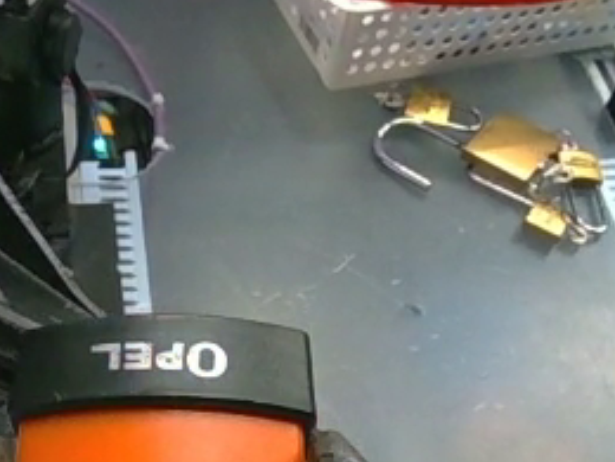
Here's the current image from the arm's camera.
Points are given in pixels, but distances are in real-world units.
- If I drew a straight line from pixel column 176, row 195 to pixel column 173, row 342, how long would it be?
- 21.8in
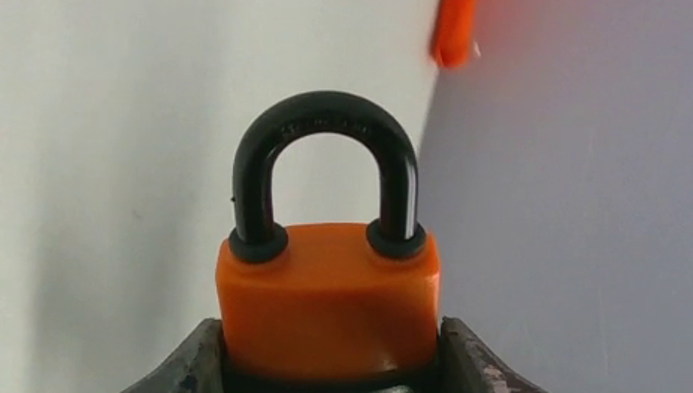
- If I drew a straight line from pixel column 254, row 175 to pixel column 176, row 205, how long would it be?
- 10.3in
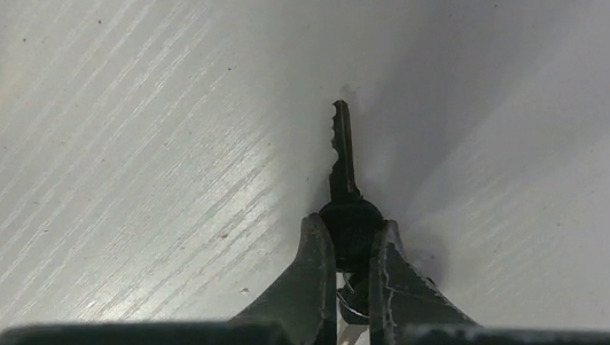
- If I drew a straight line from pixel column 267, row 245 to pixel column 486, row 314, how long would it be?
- 3.1in
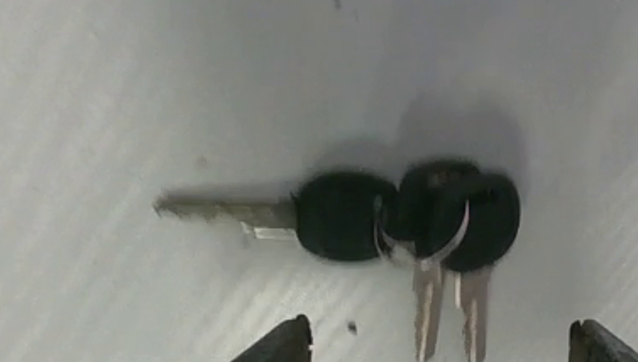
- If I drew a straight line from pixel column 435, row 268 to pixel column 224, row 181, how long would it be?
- 2.1in
